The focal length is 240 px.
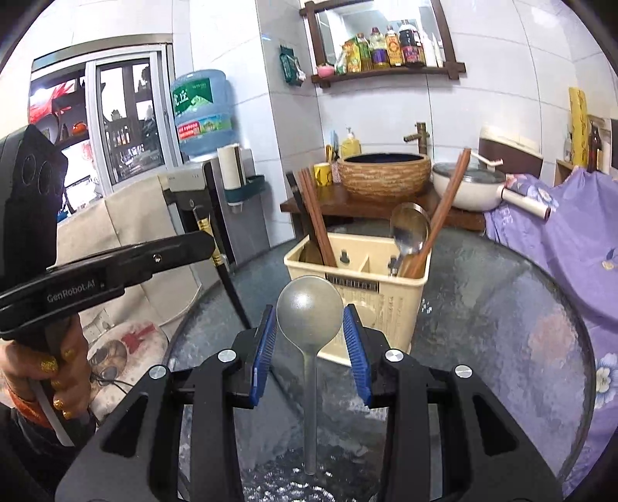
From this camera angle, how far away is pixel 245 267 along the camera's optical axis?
57.1cm

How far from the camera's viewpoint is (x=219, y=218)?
940 millimetres

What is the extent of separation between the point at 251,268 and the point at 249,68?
2.888 ft

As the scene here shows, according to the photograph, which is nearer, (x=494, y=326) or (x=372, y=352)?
(x=372, y=352)

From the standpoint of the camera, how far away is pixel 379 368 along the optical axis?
0.245 feet

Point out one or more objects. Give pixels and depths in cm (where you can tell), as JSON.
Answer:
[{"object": "glass table", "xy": [502, 328]}, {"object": "grey spoon", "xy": [310, 313], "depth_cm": 12.7}, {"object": "cream utensil basket", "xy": [371, 281], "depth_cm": 20.6}]

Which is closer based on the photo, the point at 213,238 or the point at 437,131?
the point at 213,238

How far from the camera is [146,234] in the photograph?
94.8cm

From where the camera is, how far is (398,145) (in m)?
1.045

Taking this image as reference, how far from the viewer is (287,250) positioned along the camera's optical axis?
62.2cm

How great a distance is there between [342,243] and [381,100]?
3.452 ft

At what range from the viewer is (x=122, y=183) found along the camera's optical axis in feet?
2.799

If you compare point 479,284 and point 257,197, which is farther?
point 257,197

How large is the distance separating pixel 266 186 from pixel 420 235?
95.5cm

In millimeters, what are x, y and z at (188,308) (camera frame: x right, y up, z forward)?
(-684, -328, 1202)

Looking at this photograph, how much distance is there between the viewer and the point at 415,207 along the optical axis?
213 mm

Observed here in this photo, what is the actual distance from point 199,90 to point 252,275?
0.809 meters

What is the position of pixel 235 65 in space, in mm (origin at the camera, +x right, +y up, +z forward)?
(-336, 851, 811)
